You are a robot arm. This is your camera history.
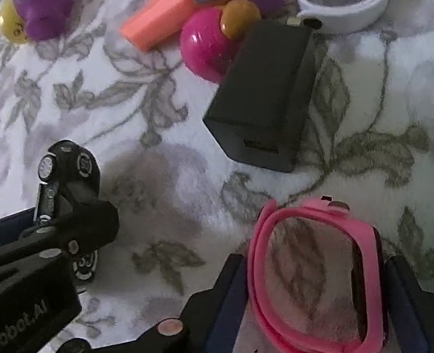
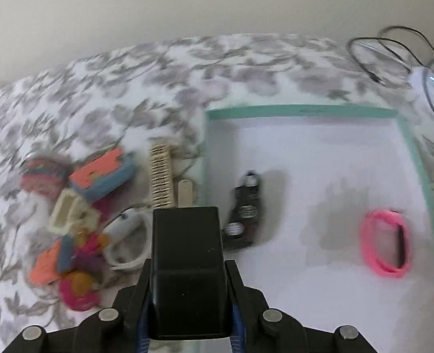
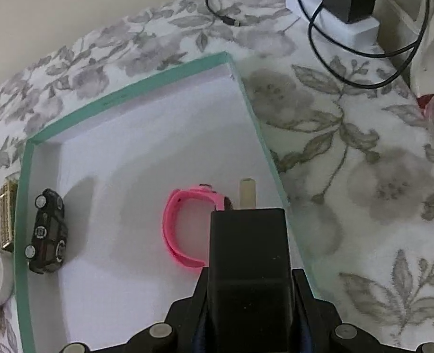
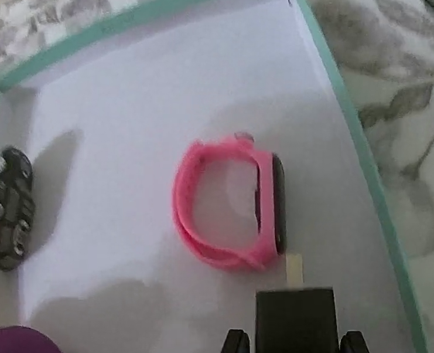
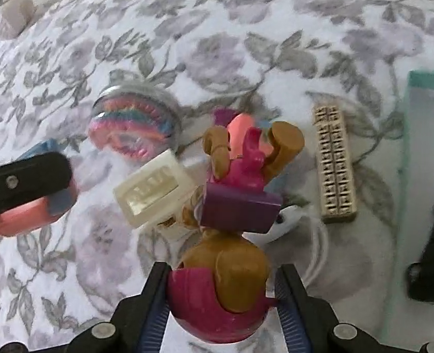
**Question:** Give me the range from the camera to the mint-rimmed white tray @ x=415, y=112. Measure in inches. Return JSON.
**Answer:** {"value_in": 7.6}

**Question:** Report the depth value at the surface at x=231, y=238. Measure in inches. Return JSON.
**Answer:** {"value_in": 4.3}

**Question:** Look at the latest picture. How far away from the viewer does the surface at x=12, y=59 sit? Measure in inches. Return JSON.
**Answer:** {"value_in": 19.2}

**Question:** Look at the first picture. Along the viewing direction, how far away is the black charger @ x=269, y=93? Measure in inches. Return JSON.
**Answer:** {"value_in": 4.7}

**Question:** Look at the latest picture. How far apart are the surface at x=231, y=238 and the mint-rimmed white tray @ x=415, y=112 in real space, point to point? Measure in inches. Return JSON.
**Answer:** {"value_in": 6.9}

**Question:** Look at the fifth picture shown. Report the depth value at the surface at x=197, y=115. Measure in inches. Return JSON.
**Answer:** {"value_in": 10.3}

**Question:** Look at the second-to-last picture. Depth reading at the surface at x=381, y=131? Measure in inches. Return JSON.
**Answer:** {"value_in": 6.7}

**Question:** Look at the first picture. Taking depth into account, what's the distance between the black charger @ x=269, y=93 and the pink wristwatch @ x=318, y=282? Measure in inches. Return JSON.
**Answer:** {"value_in": 3.0}

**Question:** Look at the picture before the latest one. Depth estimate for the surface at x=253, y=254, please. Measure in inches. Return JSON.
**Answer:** {"value_in": 5.5}

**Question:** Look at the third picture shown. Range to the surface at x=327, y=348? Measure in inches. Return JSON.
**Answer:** {"value_in": 2.6}

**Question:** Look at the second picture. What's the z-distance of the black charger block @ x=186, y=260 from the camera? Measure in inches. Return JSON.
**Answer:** {"value_in": 3.6}

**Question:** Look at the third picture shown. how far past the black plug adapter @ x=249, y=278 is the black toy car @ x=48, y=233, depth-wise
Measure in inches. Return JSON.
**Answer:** {"value_in": 4.9}

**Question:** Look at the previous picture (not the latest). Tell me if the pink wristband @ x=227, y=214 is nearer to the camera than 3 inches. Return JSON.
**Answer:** {"value": false}

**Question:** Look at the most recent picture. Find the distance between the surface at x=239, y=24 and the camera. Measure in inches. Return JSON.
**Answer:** {"value_in": 11.7}

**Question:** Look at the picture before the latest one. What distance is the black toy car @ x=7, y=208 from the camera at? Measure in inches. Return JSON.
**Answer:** {"value_in": 7.3}

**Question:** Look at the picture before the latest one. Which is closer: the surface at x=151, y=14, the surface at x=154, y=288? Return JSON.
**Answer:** {"value": "surface at x=154, y=288"}

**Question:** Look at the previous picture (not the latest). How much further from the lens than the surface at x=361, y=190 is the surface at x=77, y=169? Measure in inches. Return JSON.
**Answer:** {"value_in": 2.1}

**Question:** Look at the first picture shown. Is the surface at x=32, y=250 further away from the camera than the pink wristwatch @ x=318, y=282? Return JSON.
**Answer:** {"value": false}

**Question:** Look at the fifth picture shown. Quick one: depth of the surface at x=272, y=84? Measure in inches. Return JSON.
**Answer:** {"value_in": 9.8}

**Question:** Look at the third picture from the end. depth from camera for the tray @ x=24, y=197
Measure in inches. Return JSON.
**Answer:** {"value_in": 9.7}

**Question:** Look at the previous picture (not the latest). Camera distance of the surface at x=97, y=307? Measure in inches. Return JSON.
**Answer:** {"value_in": 6.7}

